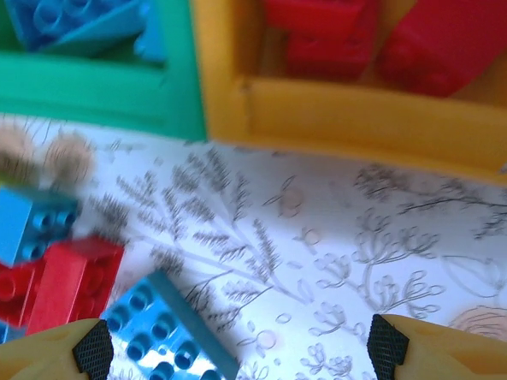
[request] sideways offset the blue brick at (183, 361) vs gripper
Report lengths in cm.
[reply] 2.4 centimeters to the left
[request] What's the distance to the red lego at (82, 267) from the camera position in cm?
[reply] roughly 14.3 centimeters
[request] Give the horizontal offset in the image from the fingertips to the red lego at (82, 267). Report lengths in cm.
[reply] 6.7 centimeters to the left
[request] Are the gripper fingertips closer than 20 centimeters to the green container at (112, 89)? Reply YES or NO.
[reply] YES
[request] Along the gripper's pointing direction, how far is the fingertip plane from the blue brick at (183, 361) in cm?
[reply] roughly 3.6 centimeters
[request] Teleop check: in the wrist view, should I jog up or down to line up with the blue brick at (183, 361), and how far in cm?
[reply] 5.4 centimeters down
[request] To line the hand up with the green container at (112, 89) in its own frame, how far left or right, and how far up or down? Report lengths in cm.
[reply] 4.7 centimeters to the left, 5.8 centimeters up
